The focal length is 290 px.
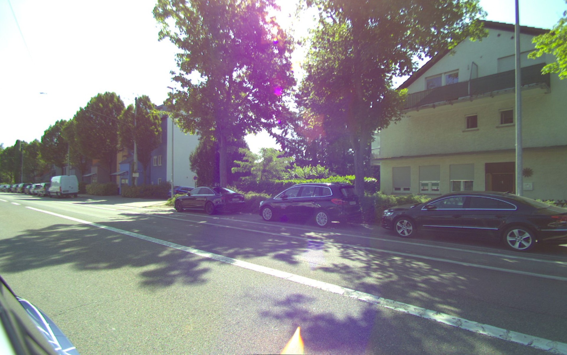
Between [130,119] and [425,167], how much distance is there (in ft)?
97.6

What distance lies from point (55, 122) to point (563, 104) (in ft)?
219

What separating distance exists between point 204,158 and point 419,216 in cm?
1988

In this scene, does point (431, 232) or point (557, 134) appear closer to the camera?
point (431, 232)

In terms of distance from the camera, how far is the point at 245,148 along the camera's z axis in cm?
2696

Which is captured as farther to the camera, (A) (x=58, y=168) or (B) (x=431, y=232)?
(A) (x=58, y=168)

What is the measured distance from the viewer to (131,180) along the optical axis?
117 ft

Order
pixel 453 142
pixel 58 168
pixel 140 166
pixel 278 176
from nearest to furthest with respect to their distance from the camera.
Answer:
pixel 453 142
pixel 278 176
pixel 140 166
pixel 58 168

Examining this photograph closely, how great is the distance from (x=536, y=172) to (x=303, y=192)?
39.2 ft

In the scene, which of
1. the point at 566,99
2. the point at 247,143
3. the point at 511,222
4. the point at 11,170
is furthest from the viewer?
the point at 11,170

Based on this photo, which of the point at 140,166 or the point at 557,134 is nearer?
the point at 557,134

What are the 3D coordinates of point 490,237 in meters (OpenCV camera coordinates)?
(5.32, 1.49, 7.41)

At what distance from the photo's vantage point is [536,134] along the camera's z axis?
47.2 ft

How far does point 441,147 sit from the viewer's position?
17.7 metres

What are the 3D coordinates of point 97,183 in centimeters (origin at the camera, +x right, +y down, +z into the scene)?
(-2442, 91, 3968)

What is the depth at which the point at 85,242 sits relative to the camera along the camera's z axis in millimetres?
7127

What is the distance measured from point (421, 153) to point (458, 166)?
2.25 meters

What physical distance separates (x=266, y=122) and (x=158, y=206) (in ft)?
32.3

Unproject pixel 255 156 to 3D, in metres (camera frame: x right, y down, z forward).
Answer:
(-1.99, -1.62, 24.32)

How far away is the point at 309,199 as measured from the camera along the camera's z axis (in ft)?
36.2

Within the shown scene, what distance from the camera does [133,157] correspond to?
37.4 meters

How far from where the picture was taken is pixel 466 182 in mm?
16866

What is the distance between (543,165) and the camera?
14.2 metres
